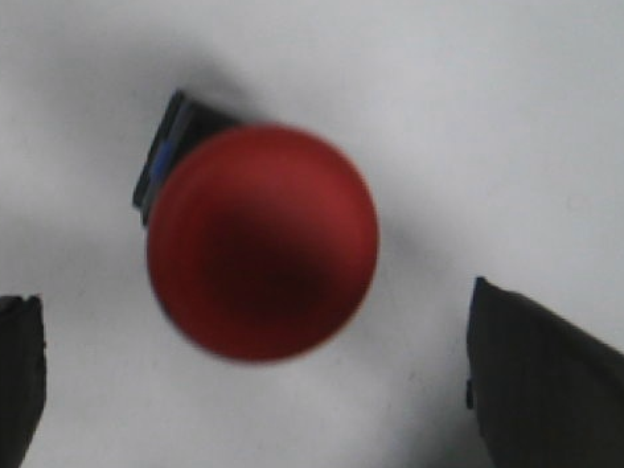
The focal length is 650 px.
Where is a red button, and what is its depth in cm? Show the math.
Location: (262, 242)
Edge pixels: (262, 126), (262, 358)
Size in the image = 358 - 126 = 232 px
Physical size: about 3.8 cm
Depth = focal length * physical size / size in the image = 650 * 3.8 / 232 = 10.6 cm
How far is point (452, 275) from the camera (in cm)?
19.5
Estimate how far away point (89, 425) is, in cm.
18.4
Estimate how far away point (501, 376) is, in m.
0.104
